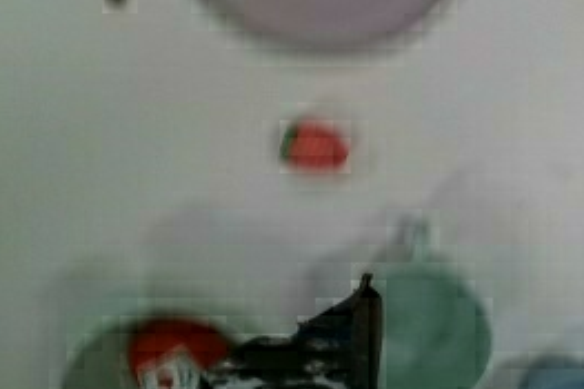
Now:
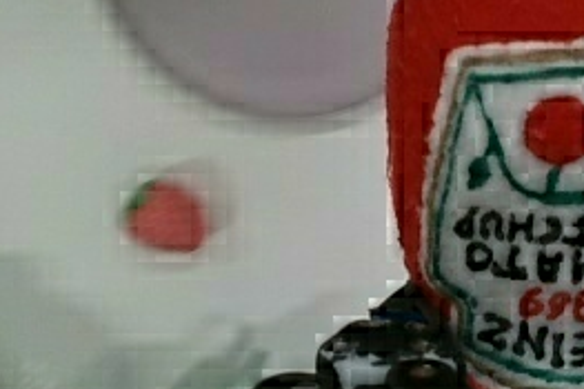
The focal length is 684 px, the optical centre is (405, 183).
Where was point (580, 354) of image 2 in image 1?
out of view
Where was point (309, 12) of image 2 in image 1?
[217, 235]
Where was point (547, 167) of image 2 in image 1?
out of view
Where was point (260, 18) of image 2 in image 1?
[179, 253]
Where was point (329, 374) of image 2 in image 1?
on the gripper
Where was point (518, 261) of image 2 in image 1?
out of view
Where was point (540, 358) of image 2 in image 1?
out of view
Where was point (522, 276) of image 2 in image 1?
out of view
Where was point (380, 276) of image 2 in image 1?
out of view
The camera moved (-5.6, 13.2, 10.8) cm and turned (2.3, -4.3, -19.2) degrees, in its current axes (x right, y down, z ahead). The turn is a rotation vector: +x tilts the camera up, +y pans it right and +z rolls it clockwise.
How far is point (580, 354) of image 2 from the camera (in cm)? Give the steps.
In image 1: out of view, so can't triangulate
Depth ≈ 13.1 cm
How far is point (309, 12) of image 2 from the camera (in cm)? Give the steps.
In image 1: (217, 235)
Lens distortion: small
Corrected for the turn = (217, 235) rotated by (-2.3, 4.3, 19.2) degrees = (259, 206)
Parallax in y = 206 − 12 = 194 px
Pixels from centre = 206 − 183 = 23 px
Depth = (focal length × move down − pixels from centre × move ahead) ÷ parallax = (684 × 13.2 − 23 × 10.8) ÷ 194 = (9028.8 − 248.4) ÷ 194 = 8780.4 ÷ 194 = 45.3 cm
